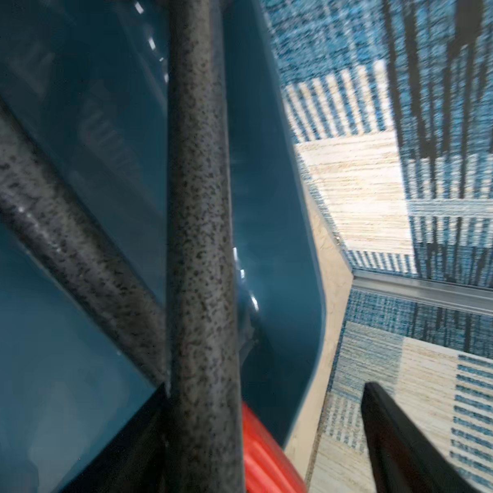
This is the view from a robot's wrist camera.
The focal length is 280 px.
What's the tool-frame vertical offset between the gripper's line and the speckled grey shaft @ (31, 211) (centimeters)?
up: 5.8
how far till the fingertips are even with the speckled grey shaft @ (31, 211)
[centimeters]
1.5
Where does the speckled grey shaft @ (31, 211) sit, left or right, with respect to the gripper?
left
